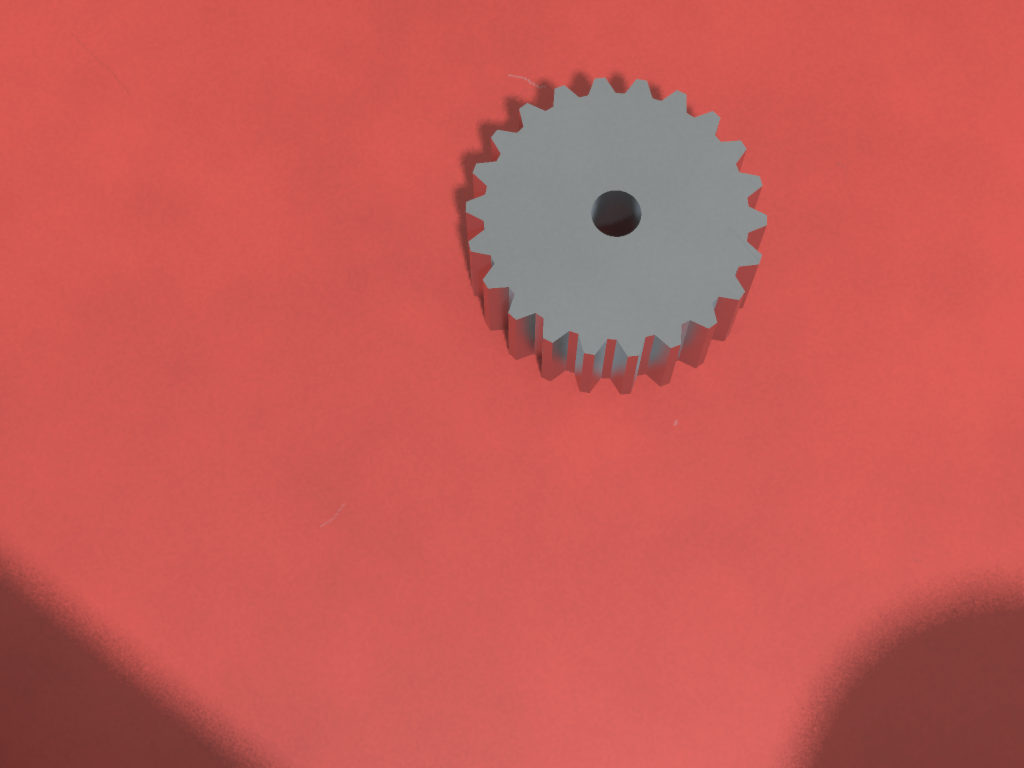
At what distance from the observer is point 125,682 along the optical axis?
0.980 ft

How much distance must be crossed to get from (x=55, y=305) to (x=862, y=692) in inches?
6.34

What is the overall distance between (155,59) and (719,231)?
0.381ft

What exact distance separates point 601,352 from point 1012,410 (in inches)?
3.05

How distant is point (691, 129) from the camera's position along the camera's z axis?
0.999ft

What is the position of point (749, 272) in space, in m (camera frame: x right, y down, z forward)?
(0.041, -0.019, 0.300)

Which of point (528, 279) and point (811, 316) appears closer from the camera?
point (528, 279)

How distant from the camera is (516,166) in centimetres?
30.2

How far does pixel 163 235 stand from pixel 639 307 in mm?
93

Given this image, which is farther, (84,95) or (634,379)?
(84,95)

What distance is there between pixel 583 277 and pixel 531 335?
1.6cm

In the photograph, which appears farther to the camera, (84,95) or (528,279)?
(84,95)

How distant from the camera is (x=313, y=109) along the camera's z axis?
33.1 cm

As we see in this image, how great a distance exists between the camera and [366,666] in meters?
0.299

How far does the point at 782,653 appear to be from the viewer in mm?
300

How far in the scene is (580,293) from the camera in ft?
0.969

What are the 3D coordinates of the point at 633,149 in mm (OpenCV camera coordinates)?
(21, -41, 303)

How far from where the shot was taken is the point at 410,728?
0.972 feet

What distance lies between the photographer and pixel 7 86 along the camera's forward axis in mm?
332

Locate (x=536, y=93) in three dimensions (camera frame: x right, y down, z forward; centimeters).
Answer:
(0.5, -5.6, 33.1)
